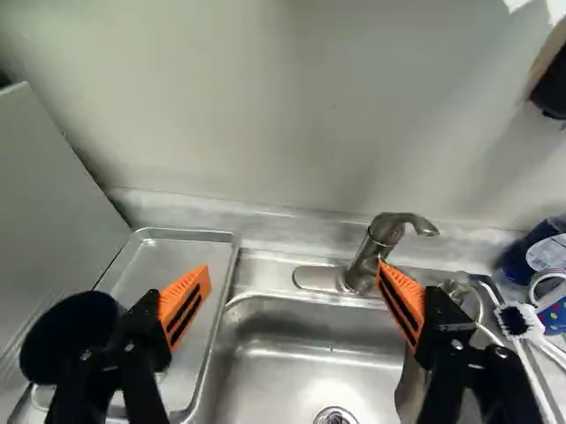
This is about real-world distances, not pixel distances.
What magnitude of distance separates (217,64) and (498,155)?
0.438m

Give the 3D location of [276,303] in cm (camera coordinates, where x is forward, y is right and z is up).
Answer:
(42.4, -3.0, -16.8)

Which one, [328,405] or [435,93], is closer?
[435,93]

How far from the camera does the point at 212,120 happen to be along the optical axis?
0.327 metres

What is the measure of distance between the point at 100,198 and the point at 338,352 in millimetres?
597

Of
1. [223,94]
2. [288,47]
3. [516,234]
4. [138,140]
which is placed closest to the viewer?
[288,47]

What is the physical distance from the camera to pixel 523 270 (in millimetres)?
406

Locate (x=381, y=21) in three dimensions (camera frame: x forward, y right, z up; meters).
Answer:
(0.229, 0.100, 0.220)

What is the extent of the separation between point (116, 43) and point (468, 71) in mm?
444

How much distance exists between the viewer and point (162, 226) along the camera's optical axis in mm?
476

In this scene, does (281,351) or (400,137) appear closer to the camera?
(400,137)

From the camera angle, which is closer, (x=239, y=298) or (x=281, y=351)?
(x=239, y=298)

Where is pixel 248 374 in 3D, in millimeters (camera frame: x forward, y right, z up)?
(477, -96, -352)

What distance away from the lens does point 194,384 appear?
305mm

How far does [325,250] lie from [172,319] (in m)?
0.391

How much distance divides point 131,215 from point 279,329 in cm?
41.8

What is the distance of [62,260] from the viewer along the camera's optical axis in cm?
31.0

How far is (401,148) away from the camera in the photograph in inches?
13.13

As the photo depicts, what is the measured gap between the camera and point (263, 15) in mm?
233

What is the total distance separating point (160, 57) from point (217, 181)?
19.9 cm

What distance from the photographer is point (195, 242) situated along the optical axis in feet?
1.575

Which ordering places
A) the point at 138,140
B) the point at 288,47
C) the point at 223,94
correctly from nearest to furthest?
the point at 288,47, the point at 223,94, the point at 138,140

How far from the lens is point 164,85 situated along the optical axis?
0.295 metres
